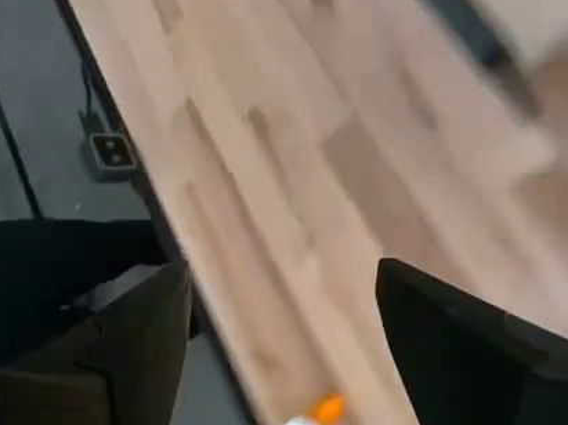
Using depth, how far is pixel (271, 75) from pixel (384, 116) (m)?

0.108 meters or so.

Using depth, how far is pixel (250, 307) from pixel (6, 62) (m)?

2.364 meters or so.

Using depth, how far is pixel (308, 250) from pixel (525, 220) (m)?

0.161 meters or so.

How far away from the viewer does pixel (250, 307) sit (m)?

Roughly 0.420 meters.

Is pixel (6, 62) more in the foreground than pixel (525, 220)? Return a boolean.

false

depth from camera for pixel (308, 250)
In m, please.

0.386 meters or so.

